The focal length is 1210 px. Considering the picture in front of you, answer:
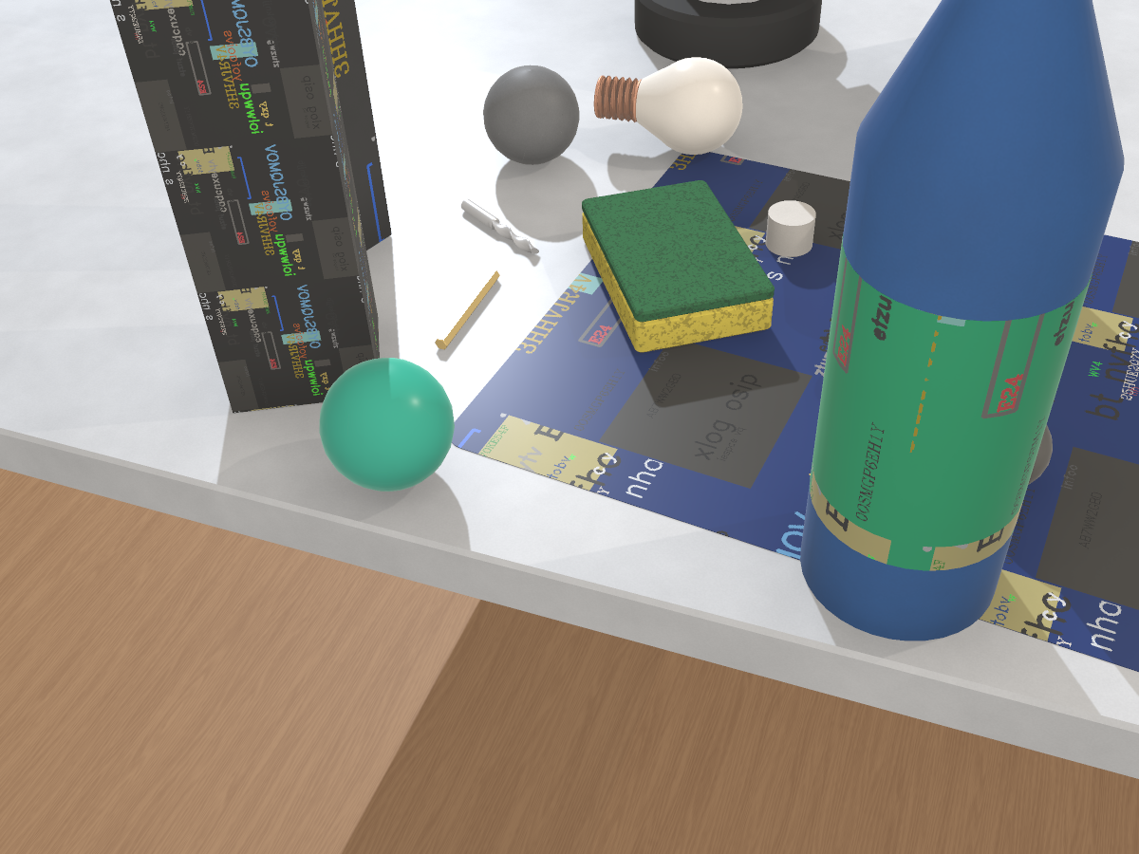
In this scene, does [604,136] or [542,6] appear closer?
[604,136]

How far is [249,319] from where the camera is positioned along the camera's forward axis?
0.532 m

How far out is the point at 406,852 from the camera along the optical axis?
4.261 feet

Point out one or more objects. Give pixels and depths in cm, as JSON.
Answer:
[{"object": "bulb", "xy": [677, 103], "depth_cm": 69.0}]

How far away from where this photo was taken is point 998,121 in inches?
12.69

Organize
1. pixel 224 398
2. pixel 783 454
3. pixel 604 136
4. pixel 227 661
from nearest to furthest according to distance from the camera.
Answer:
pixel 783 454 → pixel 224 398 → pixel 604 136 → pixel 227 661

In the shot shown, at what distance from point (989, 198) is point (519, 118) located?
401 mm

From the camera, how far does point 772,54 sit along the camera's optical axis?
2.642 ft

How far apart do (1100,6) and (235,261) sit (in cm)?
66.8

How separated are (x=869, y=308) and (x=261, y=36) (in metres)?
0.246

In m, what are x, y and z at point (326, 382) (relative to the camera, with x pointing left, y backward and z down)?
(0.113, -0.561, -0.020)

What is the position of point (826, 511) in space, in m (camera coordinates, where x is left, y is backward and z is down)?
(-0.094, -0.441, 0.031)

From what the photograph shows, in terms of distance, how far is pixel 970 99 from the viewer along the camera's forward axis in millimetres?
324

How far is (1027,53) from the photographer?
1.036ft

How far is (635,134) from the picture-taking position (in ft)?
2.459

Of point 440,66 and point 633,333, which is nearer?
point 633,333

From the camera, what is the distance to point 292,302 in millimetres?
529

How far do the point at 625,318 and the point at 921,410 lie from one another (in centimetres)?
23.5
